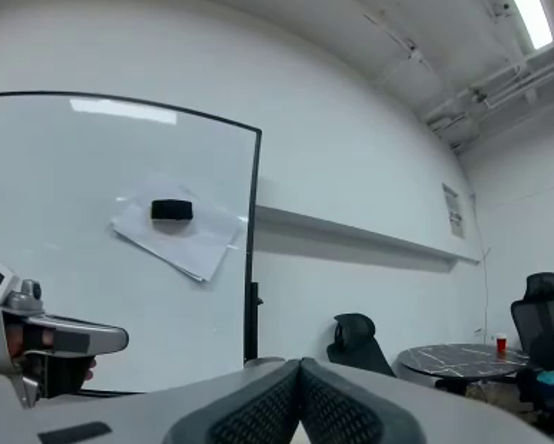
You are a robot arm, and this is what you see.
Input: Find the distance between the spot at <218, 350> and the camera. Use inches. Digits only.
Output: 20.9
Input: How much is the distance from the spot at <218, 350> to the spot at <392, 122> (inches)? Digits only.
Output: 80.7
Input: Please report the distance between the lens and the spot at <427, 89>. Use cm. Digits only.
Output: 176.6
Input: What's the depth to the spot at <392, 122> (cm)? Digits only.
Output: 168.4
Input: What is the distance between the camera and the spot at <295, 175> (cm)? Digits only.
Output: 102.1
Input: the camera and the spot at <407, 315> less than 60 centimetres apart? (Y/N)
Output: N.
